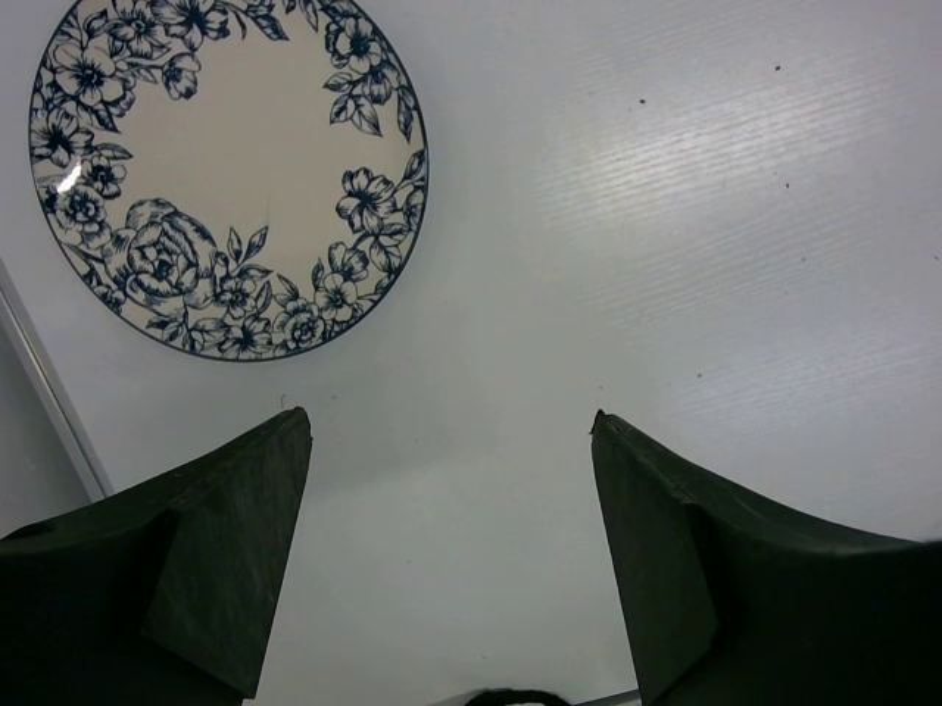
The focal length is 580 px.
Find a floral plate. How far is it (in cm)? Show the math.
Position in the image: (227, 147)
Opposite edges: (36, 180), (426, 180)
Size in the image = 426 - 36 = 390 px
Actual size: about 21.6 cm
Depth = focal length * actual size / size in the image = 580 * 21.6 / 390 = 32.1 cm
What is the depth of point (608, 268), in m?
0.340
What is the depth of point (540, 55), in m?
0.314
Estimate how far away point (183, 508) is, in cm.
8.4
